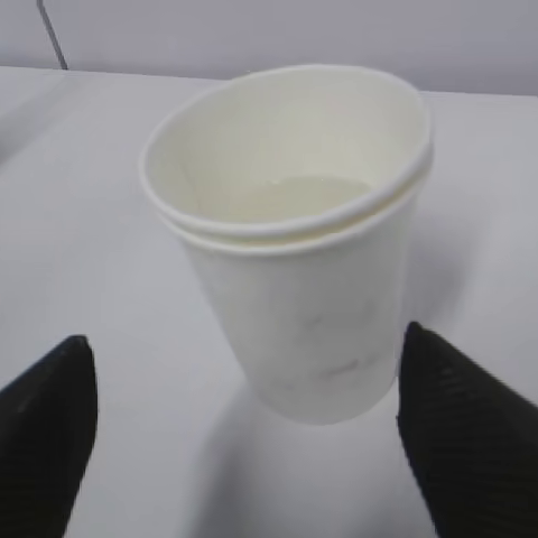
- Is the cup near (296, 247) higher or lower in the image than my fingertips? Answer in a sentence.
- In the image, the cup near (296, 247) appears higher than the fingertips.
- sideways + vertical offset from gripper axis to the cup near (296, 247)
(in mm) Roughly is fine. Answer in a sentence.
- Lining the jaws up with the cup near (296, 247) requires a translation of 10 mm to the right and 26 mm up.
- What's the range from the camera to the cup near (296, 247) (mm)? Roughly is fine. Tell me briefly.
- The scene depth at the cup near (296, 247) is 114 mm.
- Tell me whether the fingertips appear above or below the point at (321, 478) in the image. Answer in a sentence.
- The fingertips appear above the point at (321, 478) in the image.
